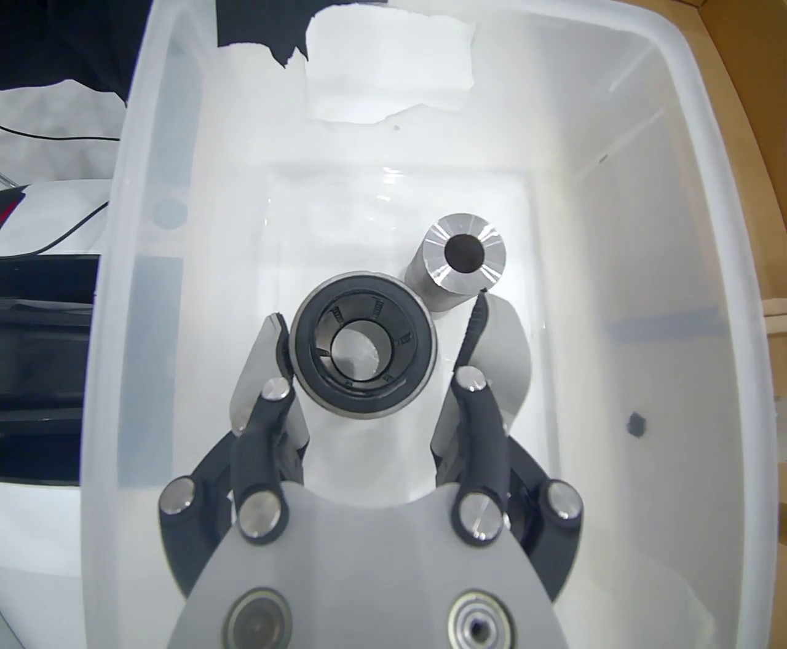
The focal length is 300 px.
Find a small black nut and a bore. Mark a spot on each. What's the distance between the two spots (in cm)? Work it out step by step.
Small black nut: at (636, 423), depth ≈ 11.7 cm
Bore: at (458, 262), depth ≈ 13.1 cm
Difference in the image plane ≈ 10.2 cm
Depth difference = 13.1 - 11.7 = 1.4 cm
Straight-line distance = √(difference in the image plane² + depth difference²) = √(10.2² + 1.4²) = 10.3 cm
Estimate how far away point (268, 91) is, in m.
0.13
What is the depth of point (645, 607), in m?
0.10
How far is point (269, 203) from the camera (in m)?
0.18
